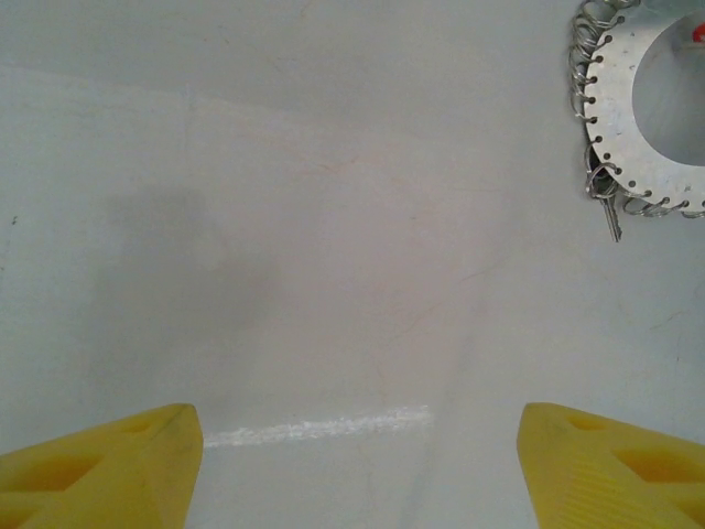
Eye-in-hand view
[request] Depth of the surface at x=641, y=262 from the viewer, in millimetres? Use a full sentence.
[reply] The camera is separated from the surface at x=641, y=262 by 289 millimetres.
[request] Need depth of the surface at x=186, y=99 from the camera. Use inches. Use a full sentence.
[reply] The surface at x=186, y=99 sits 6.7 inches from the camera.
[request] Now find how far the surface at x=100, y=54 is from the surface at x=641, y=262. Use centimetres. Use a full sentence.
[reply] The surface at x=641, y=262 and the surface at x=100, y=54 sit about 32.5 centimetres from each other.
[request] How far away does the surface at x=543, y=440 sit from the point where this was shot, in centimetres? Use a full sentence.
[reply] The surface at x=543, y=440 lies at roughly 8.3 centimetres from the camera.
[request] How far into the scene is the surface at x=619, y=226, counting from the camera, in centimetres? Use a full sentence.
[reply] From where the picture was taken, the surface at x=619, y=226 is about 27.7 centimetres away.
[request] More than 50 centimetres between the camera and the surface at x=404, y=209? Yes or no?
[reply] no
